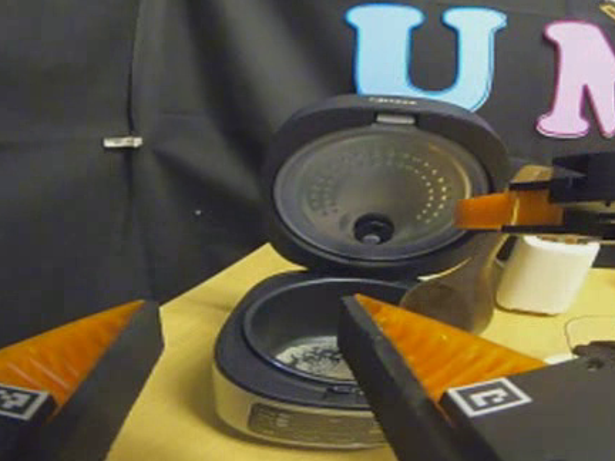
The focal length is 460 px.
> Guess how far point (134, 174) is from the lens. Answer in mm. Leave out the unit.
1112
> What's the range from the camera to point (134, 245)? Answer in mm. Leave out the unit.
1215
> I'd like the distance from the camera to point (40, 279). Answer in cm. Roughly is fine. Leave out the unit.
95
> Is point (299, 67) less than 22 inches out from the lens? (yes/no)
No
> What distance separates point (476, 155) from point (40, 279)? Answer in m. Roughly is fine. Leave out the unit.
0.99
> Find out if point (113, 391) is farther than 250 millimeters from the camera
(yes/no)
No
